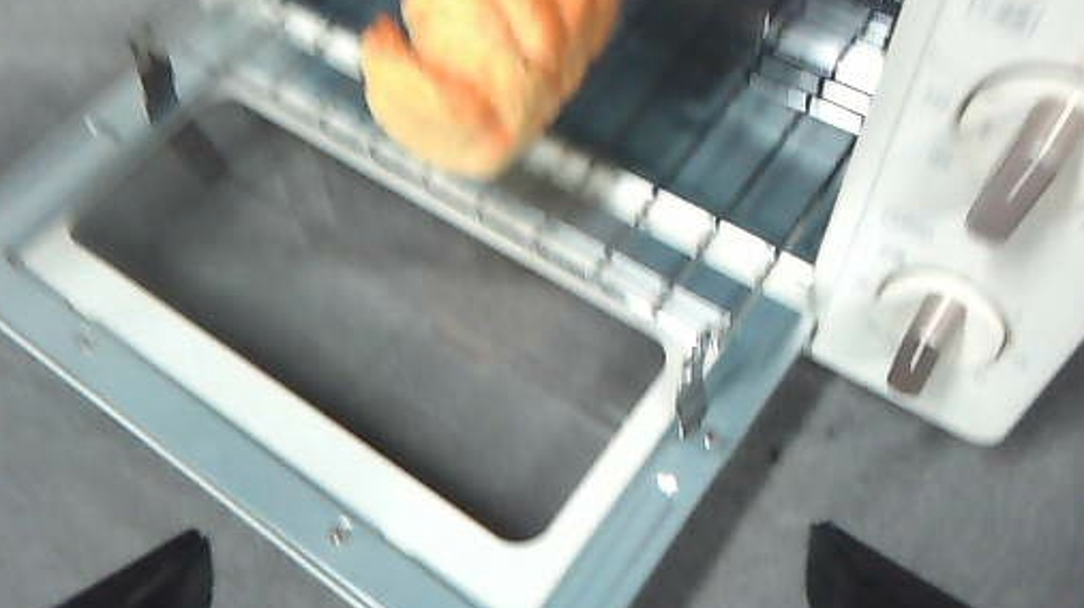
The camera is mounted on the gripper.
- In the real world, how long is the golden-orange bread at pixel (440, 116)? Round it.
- 6 centimetres
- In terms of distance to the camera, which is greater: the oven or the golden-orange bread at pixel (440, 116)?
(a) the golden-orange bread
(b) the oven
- a
